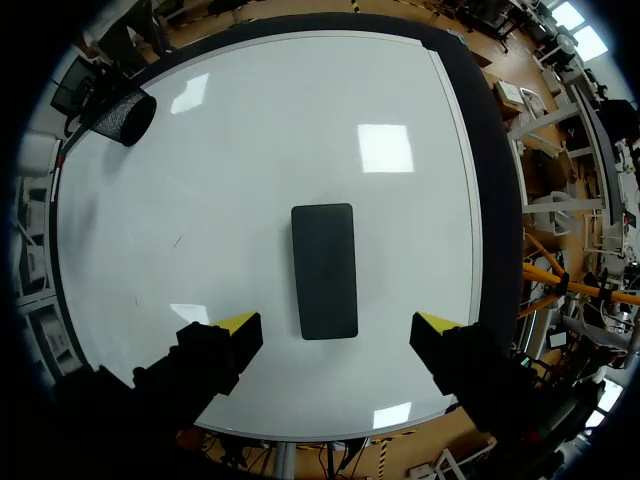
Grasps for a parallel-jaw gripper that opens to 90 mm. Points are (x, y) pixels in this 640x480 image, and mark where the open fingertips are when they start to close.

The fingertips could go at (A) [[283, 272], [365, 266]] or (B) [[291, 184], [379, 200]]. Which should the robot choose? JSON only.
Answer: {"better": "A", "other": "slips"}

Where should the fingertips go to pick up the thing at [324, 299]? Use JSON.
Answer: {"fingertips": [[286, 271], [362, 266]]}

